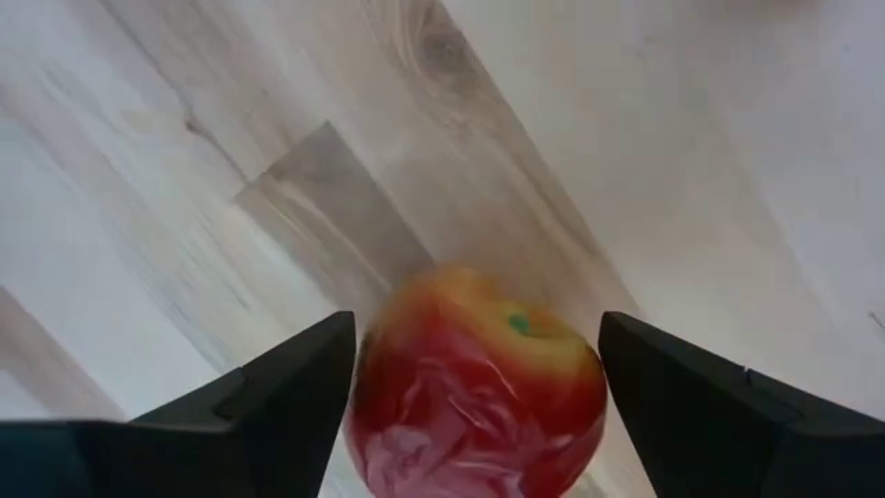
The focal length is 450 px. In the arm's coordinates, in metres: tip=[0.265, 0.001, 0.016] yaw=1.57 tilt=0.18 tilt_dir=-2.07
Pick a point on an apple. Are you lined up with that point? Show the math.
Apple: pixel (477, 379)
Where the gripper would land: (486, 331)
Offset right in the picture ≈ 0.000 m
Offset up in the picture ≈ 0.002 m
Picture right, in the arm's axes = (cos(yaw), sin(yaw)) = (cos(1.57), sin(1.57)) = (0.001, 1.000)
Picture up, in the arm's axes = (-sin(yaw), cos(yaw)) = (-1.000, 0.001)
Move = offset right × picture right + offset up × picture up = 0.000 × (0.001, 1.000) + 0.002 × (-1.000, 0.001) = (-0.002, 0.000) m
Goal = tip + move = (0.265, 0.001) + (-0.002, 0.000) = (0.263, 0.001) m
Distance to move = √((-0.002)² + 0.000²) = 0.002 m
Lined up (within 0.02 m)? 0.002 < 0.02, so yes
